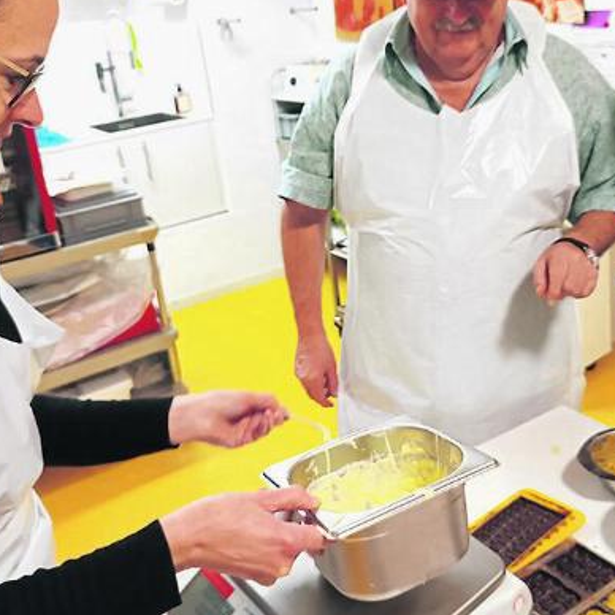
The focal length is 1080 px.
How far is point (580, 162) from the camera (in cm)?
189.5
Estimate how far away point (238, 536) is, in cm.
116.3
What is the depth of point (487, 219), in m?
1.821
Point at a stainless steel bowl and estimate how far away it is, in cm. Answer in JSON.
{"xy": [397, 523], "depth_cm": 118.9}
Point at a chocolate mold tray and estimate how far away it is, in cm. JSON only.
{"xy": [595, 601], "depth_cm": 136.6}
